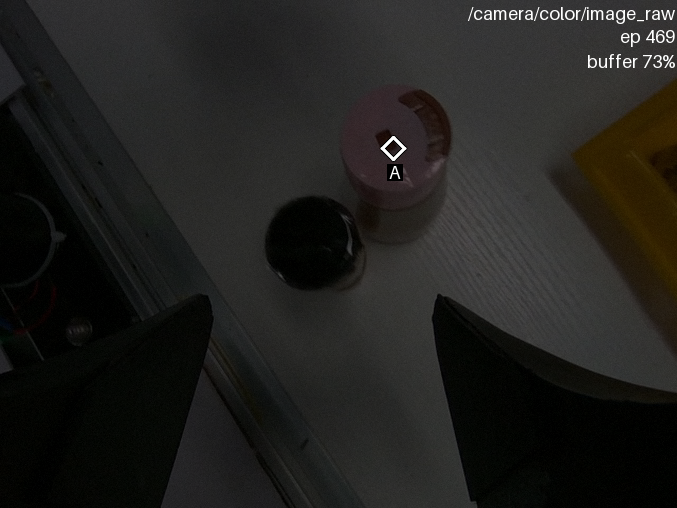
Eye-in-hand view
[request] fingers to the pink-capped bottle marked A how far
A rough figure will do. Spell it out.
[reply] Seven centimetres
